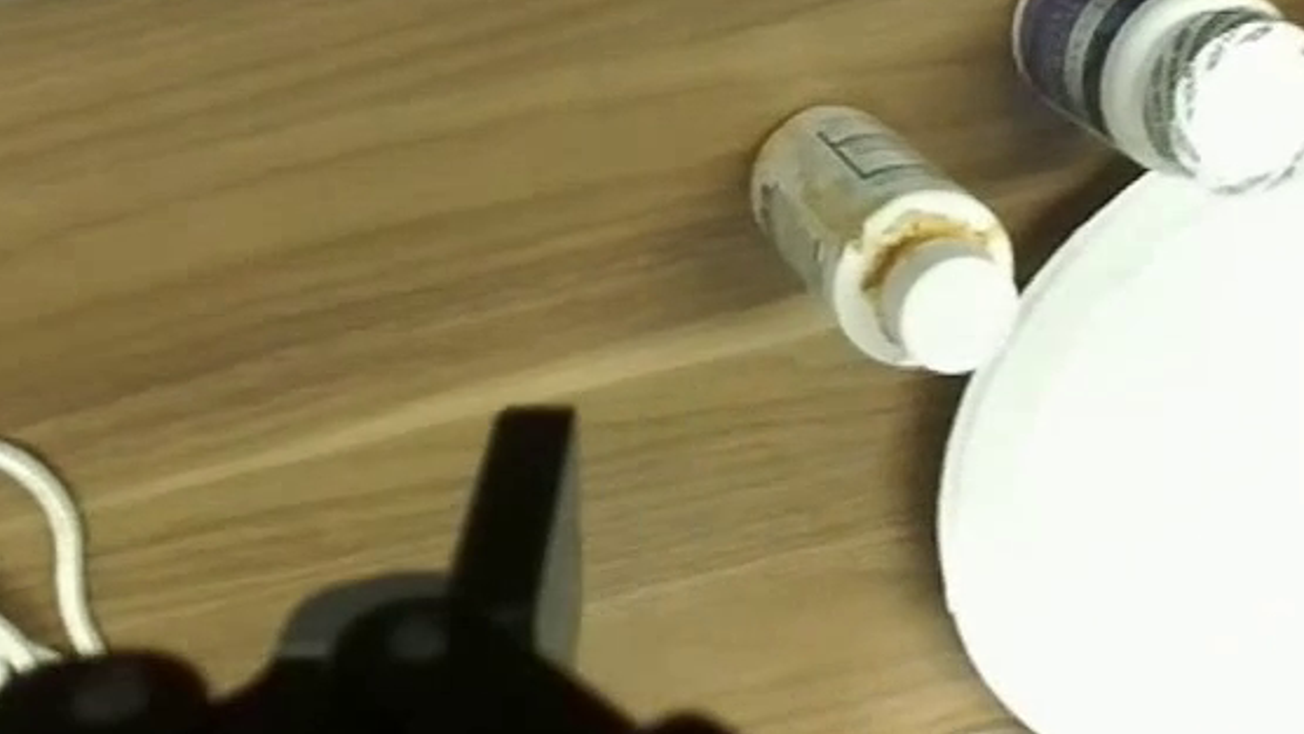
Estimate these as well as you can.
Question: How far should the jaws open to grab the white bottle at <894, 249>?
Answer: Maybe 3.8 centimetres.

